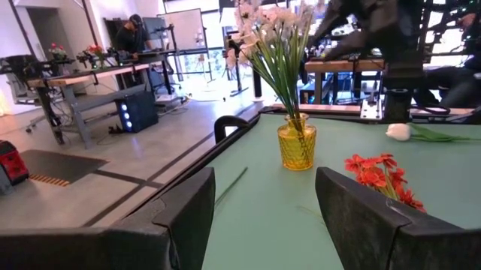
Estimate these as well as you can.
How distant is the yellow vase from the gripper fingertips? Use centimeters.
Looks like 35.1cm.
